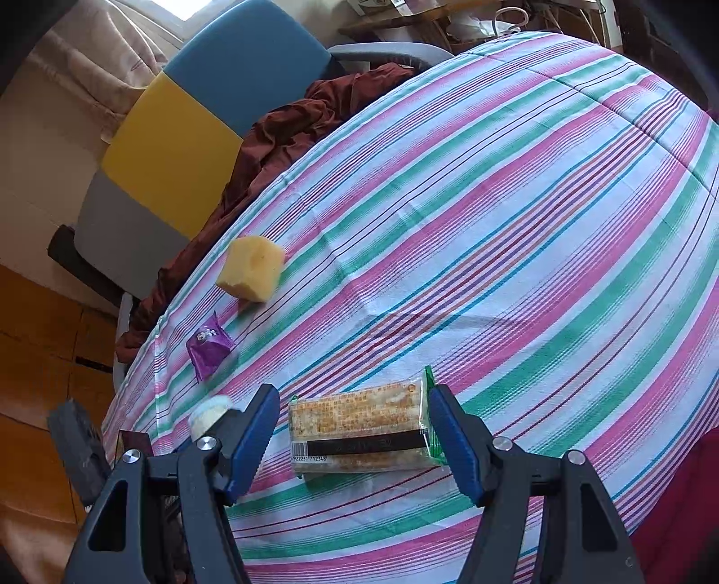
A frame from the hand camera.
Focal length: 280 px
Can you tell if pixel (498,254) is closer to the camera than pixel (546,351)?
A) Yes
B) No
B) No

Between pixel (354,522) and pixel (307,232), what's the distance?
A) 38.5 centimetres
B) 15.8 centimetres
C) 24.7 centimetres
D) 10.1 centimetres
C) 24.7 centimetres

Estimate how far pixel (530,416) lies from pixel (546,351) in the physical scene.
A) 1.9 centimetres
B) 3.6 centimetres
B) 3.6 centimetres

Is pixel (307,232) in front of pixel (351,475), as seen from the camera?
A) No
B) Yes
A) No

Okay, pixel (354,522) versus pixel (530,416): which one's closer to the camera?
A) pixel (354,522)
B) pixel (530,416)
B) pixel (530,416)

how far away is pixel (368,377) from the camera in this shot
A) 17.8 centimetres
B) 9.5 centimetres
A) 17.8 centimetres

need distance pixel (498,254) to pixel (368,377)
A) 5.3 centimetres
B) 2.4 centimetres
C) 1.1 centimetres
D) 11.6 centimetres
D) 11.6 centimetres

